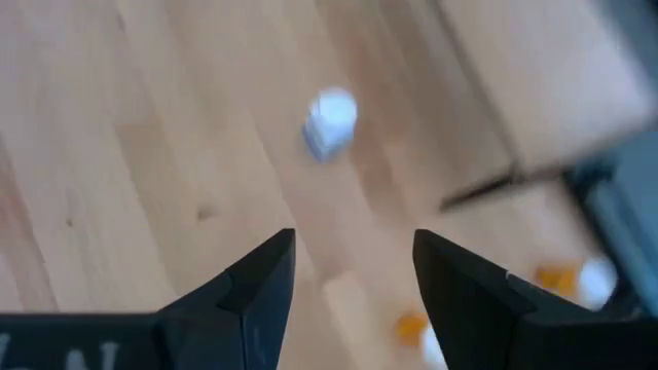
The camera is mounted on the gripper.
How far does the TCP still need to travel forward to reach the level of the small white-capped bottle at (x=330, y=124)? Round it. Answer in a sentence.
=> Measured along the approach axis, the fingertips are short of the small white-capped bottle at (x=330, y=124) by 23 centimeters.
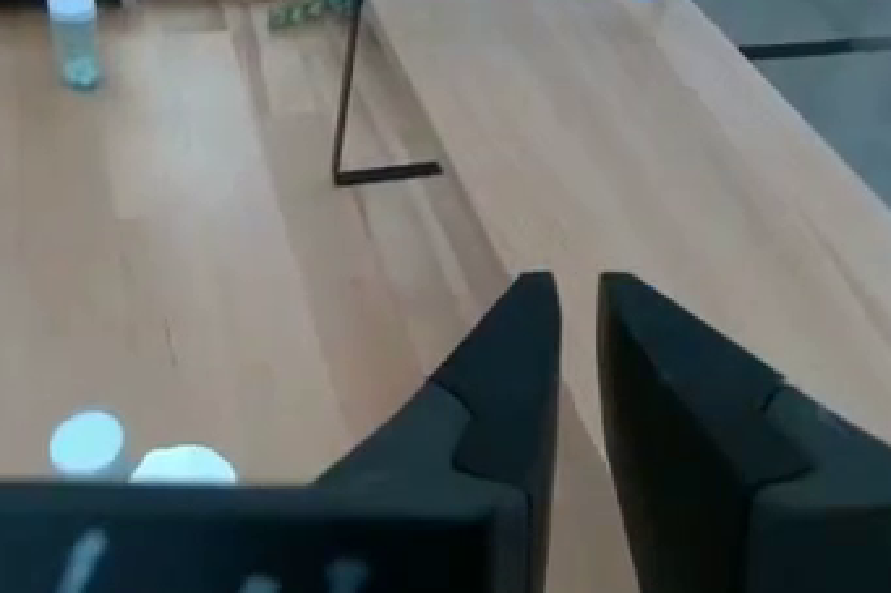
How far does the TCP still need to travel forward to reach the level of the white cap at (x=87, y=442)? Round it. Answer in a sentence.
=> Measured along the approach axis, the fingertips are short of the white cap at (x=87, y=442) by 17 centimeters.
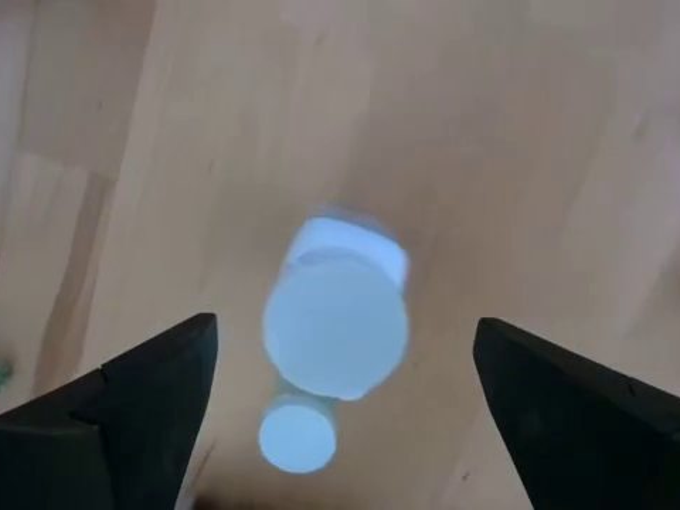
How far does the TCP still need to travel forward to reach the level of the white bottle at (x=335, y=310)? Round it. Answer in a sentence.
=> Measured along the approach axis, the fingertips are short of the white bottle at (x=335, y=310) by 1 centimeter.
